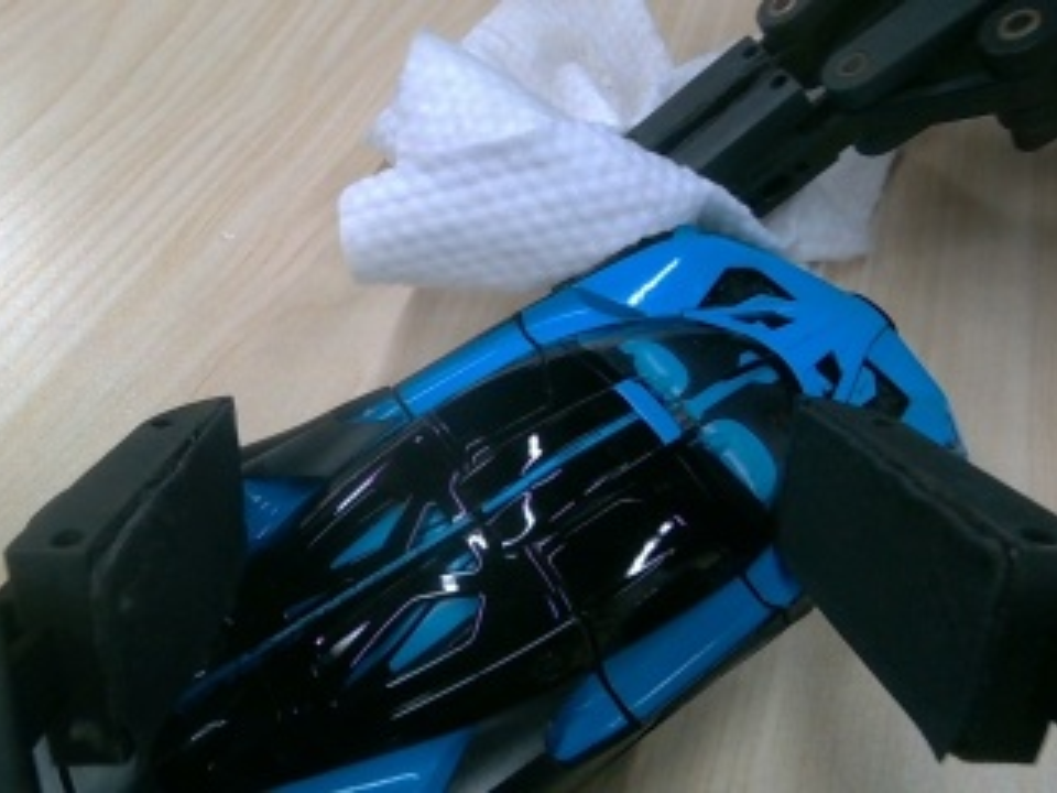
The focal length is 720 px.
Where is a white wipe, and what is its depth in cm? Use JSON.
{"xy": [516, 193], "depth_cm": 13.1}
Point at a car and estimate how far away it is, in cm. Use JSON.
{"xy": [516, 573], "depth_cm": 9.0}
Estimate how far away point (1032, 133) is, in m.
0.122
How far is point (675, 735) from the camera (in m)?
0.110
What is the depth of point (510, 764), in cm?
8.7
